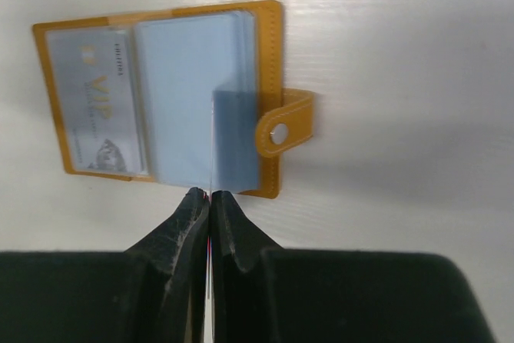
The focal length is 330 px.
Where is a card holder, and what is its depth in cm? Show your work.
Position in the image: (205, 106)
Endpoints: (168, 11), (184, 185)
Apparent size = √((184 − 168)² + (185 − 11)²) = 175 px
True size ≈ 10.0 cm
Depth = focal length × true size ÷ apparent size = 330 × 10.0 ÷ 175 = 18.9 cm
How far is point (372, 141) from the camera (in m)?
0.164
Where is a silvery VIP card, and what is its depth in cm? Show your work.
Position in the image: (87, 51)
Endpoints: (86, 28), (105, 172)
Apparent size = √((105 − 86)² + (172 − 28)²) = 145 px
True size ≈ 9.2 cm
Depth = focal length × true size ÷ apparent size = 330 × 9.2 ÷ 145 = 20.9 cm
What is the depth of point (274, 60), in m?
0.165
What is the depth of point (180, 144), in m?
0.194
